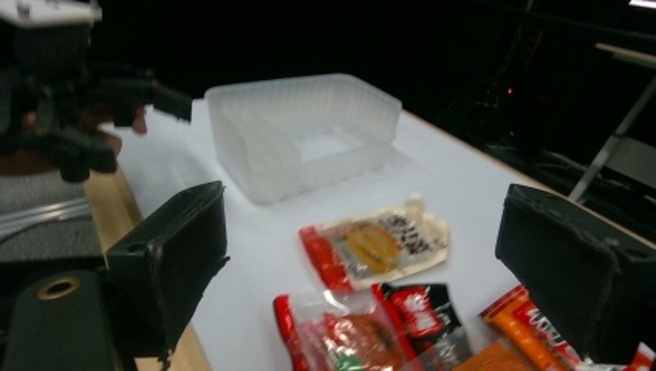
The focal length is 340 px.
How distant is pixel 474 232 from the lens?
0.399m

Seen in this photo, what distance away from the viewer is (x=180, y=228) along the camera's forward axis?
0.068 meters

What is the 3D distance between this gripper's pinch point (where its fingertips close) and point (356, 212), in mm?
291

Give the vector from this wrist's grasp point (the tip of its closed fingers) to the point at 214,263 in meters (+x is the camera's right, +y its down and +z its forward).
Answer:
(-0.037, 0.011, -0.028)

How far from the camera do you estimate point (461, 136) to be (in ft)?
5.618

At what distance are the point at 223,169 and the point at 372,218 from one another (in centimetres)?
20.2

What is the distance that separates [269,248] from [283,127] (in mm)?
225

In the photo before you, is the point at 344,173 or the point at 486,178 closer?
the point at 344,173

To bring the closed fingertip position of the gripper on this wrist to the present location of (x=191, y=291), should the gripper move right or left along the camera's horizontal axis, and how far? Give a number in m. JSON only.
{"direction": "left", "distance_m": 0.039}

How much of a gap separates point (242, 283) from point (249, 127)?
211 mm

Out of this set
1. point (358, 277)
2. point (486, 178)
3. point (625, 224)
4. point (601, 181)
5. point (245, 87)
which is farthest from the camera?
point (601, 181)

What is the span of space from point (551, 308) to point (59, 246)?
4.652 ft

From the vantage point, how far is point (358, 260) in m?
0.316

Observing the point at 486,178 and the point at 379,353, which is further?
the point at 486,178

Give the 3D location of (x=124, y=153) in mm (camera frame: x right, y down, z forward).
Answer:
(-264, -42, 437)

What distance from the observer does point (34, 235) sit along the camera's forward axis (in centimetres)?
113.4

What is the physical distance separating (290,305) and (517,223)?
21.7 cm

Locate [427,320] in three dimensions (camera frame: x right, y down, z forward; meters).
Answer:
(0.085, 0.113, 0.280)

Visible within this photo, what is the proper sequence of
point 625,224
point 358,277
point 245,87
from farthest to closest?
point 625,224 > point 245,87 > point 358,277

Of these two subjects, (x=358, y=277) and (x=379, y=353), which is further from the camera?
(x=358, y=277)

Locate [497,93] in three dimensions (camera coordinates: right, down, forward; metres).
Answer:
(0.960, -0.521, 1.876)

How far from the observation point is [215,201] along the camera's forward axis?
0.084 metres

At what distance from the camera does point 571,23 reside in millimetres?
960

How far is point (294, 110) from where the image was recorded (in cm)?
50.3

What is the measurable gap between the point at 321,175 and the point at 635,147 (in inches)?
62.14

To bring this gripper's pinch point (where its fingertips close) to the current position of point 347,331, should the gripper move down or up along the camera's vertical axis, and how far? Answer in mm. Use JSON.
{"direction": "down", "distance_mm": 101}

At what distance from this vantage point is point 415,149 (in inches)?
21.76
